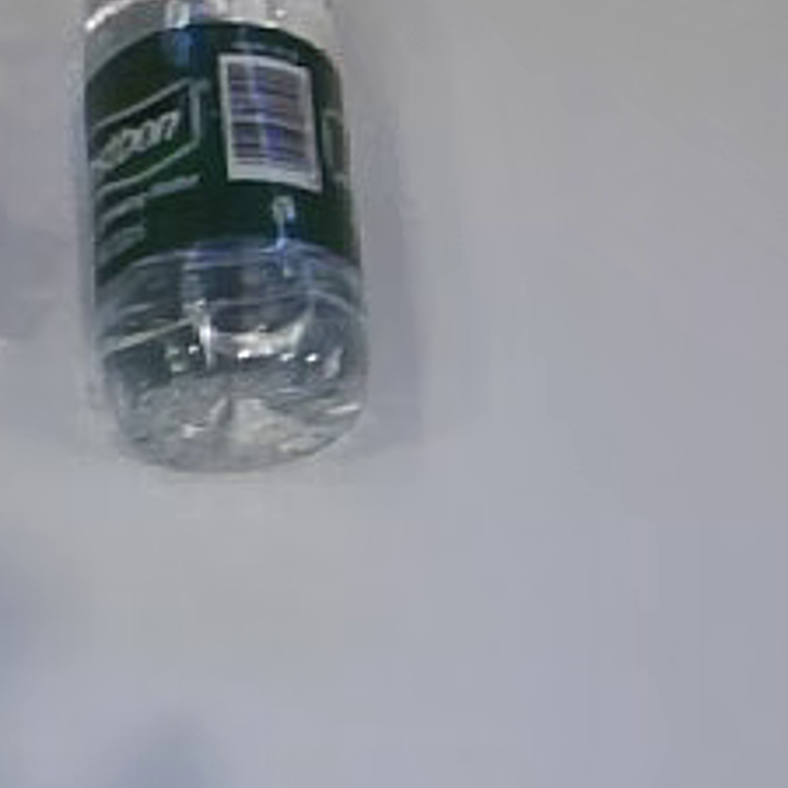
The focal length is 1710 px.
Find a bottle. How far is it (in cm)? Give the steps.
Position in the image: (222, 183)
Opposite edges: (84, 165), (350, 153)
Apparent size = sqrt((350 - 84)^2 + (165 - 153)^2) = 266 px
Physical size: about 5.9 cm
Depth = focal length * physical size / apparent size = 1710 * 5.9 / 266 = 37.9 cm
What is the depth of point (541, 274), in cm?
43.5
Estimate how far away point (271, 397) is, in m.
0.369
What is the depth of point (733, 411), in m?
0.430
